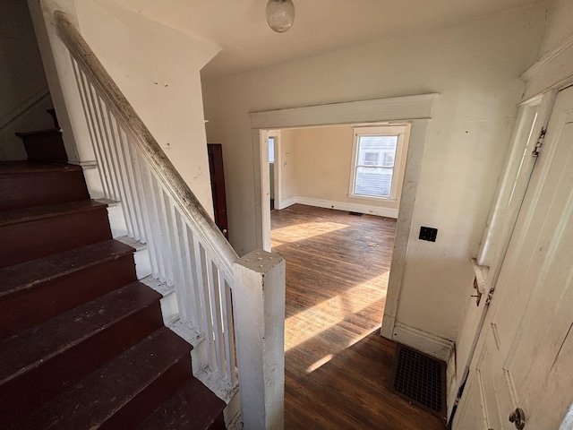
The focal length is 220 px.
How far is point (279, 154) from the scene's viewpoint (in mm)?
5789

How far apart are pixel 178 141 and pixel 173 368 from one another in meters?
1.41

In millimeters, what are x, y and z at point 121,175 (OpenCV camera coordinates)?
(-853, -206, 1144)

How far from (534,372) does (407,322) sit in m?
1.53

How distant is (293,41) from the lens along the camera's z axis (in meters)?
1.67

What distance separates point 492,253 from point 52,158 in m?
2.95

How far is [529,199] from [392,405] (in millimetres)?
1606

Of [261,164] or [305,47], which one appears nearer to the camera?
[305,47]

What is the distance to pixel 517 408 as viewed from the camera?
695mm

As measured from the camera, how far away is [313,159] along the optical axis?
20.4 ft

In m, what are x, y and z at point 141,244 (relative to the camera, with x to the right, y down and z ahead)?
(-0.78, 0.16, 1.20)

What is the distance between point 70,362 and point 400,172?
225 inches

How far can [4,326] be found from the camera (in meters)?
0.82

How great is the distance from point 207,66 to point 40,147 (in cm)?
150

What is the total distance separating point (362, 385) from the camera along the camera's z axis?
1729 mm

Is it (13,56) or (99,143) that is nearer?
(99,143)

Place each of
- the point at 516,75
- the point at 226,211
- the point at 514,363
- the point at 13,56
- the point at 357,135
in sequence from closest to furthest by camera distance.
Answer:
the point at 514,363 < the point at 516,75 < the point at 13,56 < the point at 226,211 < the point at 357,135

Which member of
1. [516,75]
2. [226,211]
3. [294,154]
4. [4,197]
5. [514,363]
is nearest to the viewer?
[514,363]

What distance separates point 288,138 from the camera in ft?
19.8

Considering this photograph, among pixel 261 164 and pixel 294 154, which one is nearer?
pixel 261 164

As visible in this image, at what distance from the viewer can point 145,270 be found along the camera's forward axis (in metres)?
1.22

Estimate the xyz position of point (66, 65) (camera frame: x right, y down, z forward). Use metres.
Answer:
(-1.12, -0.76, 1.13)

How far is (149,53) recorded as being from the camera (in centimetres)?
139
